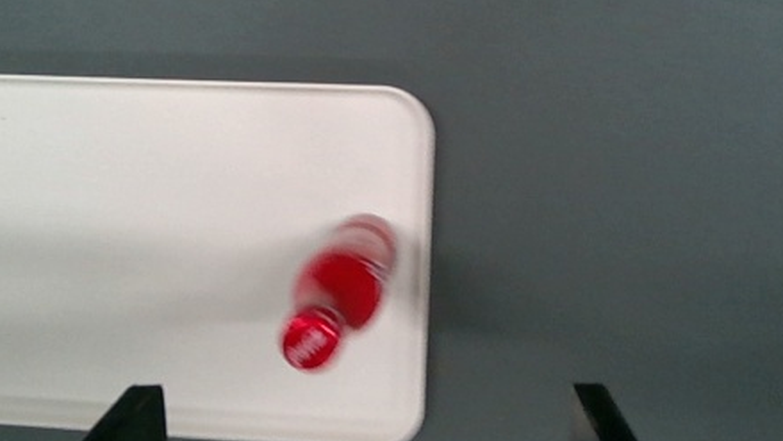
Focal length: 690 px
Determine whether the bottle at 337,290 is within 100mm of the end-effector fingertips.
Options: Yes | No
No
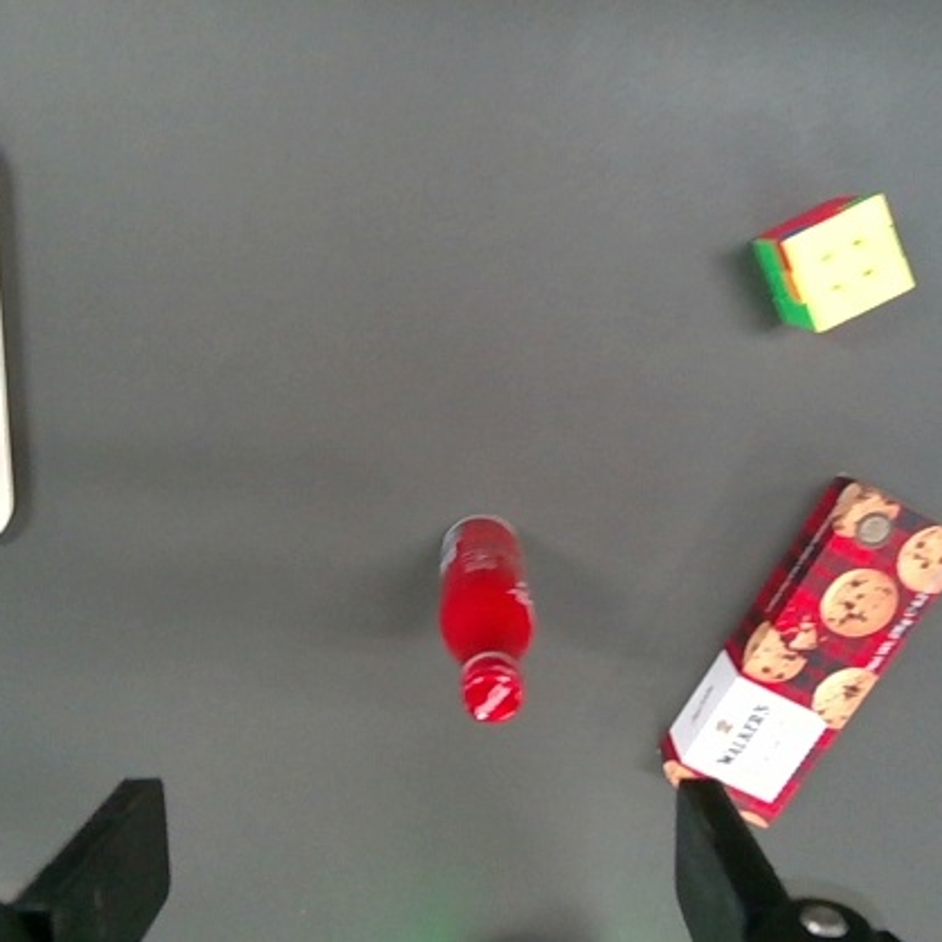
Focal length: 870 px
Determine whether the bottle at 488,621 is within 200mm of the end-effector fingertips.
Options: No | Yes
No
